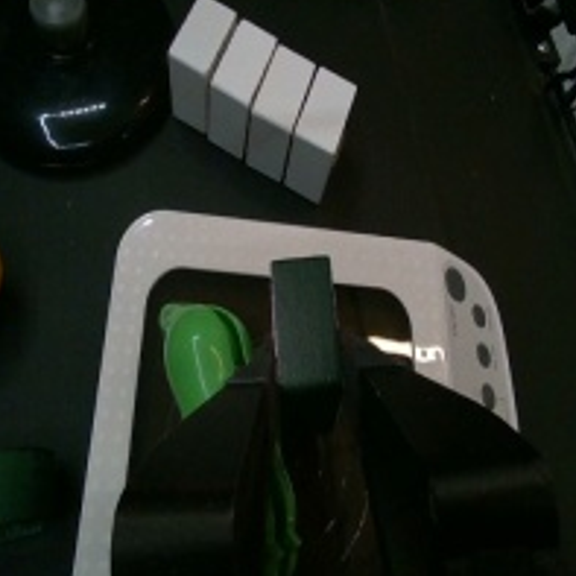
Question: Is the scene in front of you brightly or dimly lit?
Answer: It's dimly lit, with much of the scene in deep shadow.

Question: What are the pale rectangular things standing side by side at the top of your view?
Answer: They look like a row of four plain white blocks.

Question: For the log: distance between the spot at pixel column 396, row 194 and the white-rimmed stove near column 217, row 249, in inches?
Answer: The distance of the spot at pixel column 396, row 194 from the white-rimmed stove near column 217, row 249 is about 5.2in.

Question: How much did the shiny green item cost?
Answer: I can't tell its price from the photo.

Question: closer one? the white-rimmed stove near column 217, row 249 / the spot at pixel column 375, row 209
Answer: In this photo, of the white-rimmed stove near column 217, row 249 and the spot at pixel column 375, row 209, the one closer to the camera is the white-rimmed stove near column 217, row 249.

